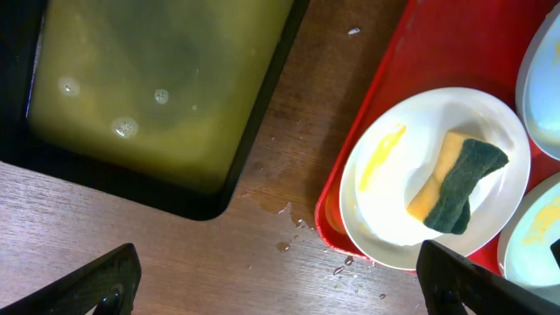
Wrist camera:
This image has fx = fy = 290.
If you stood in front of the camera looking at it, would the plate @ <461, 109> be on your left? yes
If you stood in front of the camera facing into its lens, which hand would be on the side of the red tray @ <461, 39>: left or right? left
